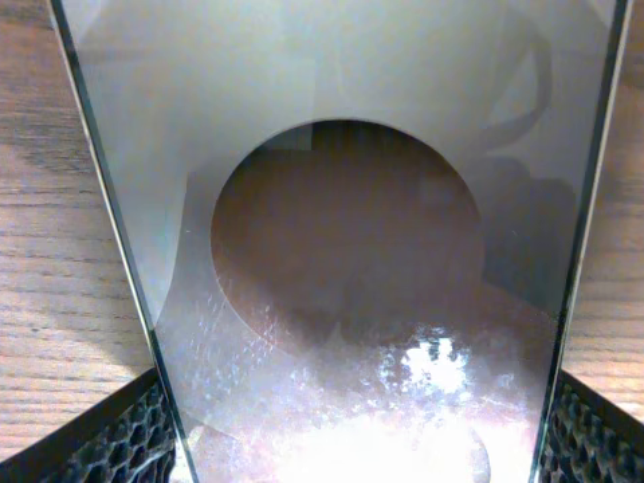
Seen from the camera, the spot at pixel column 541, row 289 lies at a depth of 8 centimetres.
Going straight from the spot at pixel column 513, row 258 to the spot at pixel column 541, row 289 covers 1 centimetre.
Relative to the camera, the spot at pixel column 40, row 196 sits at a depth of 8 centimetres.
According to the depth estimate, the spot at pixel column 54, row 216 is 8 centimetres from the camera.
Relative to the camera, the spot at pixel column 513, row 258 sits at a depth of 8 centimetres.
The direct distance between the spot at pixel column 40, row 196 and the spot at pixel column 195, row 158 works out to 3 centimetres.
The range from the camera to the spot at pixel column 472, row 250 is 8 centimetres.
